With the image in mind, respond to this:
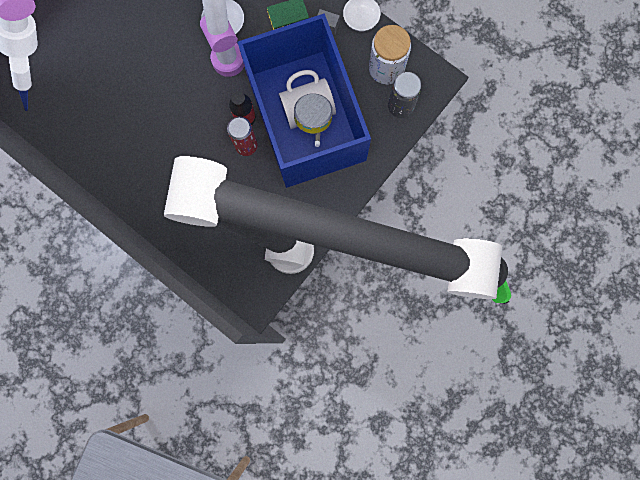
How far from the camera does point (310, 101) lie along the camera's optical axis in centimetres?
144.7

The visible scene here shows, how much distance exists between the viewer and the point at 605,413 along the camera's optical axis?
7.475 ft

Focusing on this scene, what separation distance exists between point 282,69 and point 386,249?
711 mm

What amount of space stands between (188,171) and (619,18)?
2.148 meters

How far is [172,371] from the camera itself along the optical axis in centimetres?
231.7

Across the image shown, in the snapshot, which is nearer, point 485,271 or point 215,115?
point 485,271

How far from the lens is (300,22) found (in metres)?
1.433

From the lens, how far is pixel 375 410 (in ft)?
7.509

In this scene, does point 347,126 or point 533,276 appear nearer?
point 347,126

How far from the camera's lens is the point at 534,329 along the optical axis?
2.325 m

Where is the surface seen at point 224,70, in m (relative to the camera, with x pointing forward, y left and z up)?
(1.562, 0.226, 0.401)

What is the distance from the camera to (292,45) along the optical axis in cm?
151.2

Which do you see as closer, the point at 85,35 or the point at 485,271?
the point at 485,271

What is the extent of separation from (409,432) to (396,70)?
4.293ft

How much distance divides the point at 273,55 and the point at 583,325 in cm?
149.6

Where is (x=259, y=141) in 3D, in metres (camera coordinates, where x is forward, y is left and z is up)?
(1.569, 0.144, 0.234)

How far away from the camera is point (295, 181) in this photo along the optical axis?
152.1cm

